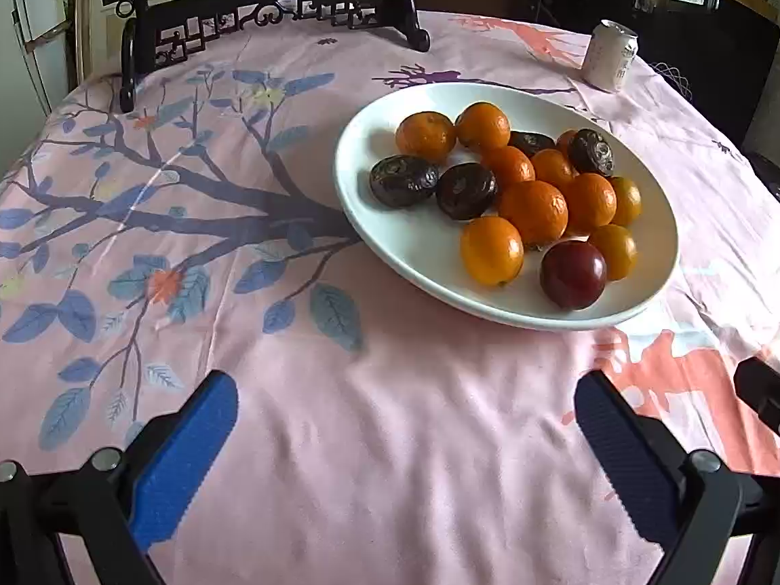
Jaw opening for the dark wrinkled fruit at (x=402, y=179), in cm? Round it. 4 cm
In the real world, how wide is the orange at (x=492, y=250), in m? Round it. 0.04 m
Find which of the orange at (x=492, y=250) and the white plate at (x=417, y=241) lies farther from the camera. the white plate
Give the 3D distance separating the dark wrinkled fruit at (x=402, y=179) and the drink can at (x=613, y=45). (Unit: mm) 384 mm
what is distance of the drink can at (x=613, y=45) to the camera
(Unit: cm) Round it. 44 cm
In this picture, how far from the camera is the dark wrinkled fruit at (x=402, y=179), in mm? 266 mm
